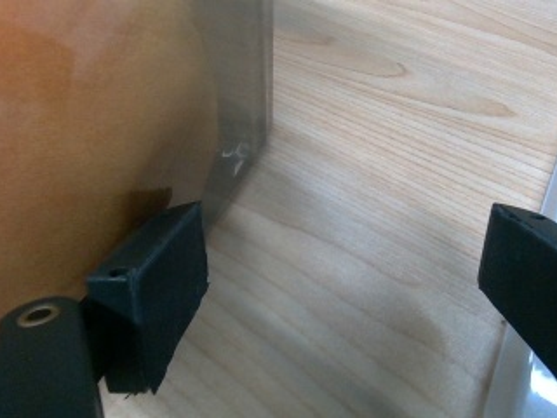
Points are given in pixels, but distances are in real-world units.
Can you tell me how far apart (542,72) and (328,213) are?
128mm

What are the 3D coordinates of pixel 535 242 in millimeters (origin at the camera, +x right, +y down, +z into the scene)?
(53, 7, 73)

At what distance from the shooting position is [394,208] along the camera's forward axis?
13.6 centimetres

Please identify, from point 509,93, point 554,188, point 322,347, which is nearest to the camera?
point 322,347

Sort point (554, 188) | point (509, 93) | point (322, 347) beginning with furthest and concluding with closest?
point (509, 93) → point (554, 188) → point (322, 347)

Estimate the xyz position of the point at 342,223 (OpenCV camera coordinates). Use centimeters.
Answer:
(2.3, 0.5, 13.4)

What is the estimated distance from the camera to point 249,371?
111mm

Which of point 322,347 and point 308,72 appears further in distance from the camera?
point 308,72

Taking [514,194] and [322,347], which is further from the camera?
[514,194]

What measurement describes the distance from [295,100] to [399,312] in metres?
0.100

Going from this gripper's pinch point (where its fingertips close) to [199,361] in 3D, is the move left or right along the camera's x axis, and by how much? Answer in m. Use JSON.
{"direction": "left", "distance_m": 0.040}

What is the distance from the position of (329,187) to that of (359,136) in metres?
0.028

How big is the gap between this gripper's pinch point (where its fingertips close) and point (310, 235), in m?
0.022

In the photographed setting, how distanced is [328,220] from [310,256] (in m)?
0.016

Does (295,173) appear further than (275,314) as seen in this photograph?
Yes

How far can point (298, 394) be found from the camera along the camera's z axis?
0.107 meters

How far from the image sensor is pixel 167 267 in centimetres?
7.6

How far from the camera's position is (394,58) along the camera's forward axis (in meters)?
0.179

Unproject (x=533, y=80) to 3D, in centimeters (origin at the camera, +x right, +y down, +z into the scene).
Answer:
(11.8, -5.9, 16.5)

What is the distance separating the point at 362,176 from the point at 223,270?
0.063 meters

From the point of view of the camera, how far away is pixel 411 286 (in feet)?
0.395

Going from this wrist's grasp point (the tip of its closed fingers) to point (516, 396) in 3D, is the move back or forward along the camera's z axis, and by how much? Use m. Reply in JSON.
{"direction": "back", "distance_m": 0.019}

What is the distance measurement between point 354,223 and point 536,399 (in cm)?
7.2

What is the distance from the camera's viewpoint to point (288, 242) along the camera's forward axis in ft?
0.433

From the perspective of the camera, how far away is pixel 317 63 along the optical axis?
0.590ft

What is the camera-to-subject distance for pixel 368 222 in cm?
13.4

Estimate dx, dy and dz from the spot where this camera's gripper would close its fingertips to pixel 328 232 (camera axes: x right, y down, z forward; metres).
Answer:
(0.001, 0.002, 0.021)
